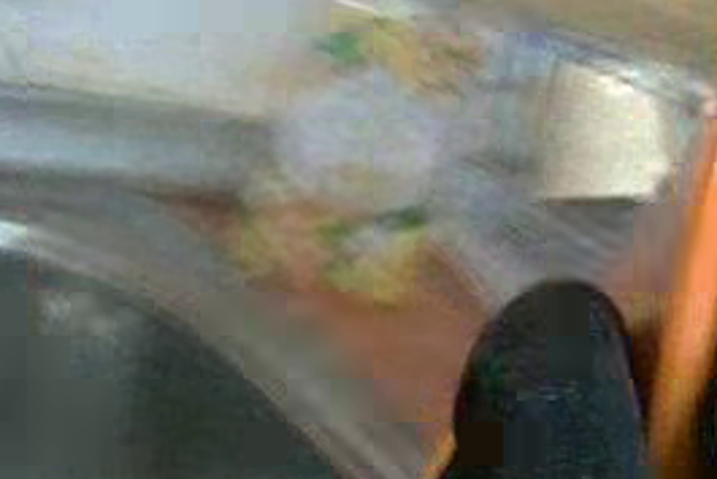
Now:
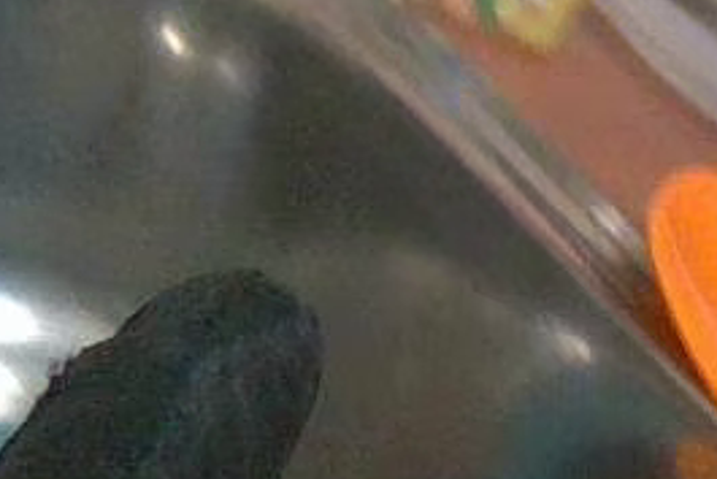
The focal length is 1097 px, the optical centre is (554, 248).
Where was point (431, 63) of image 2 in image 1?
[277, 334]
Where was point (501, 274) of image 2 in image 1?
out of view
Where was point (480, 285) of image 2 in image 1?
out of view
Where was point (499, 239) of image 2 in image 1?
out of view
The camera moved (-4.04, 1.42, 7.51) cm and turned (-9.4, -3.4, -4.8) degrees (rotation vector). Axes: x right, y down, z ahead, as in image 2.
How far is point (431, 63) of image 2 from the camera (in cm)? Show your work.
Match in image 1: (277, 334)
Lens distortion: small
Without the rotation = (277, 334) rotated by (9.4, 3.4, 4.8) degrees = (346, 133)
Shift in x = 346 − 431 = -85 px
Pixels from centre = 346 − 554 = -208 px
Depth = (focal length × move right − pixels from centre × move ahead) / shift = (1097 × (-4.04) − (-208) × 7.51) / (-85) = (-4431.88 − (-1562.08)) / (-85) = -2869.8 / (-85) = 33.8 cm
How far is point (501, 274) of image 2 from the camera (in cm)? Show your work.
Match in image 1: out of view, so can't triangulate
Depth by eye ≈ 28.7 cm
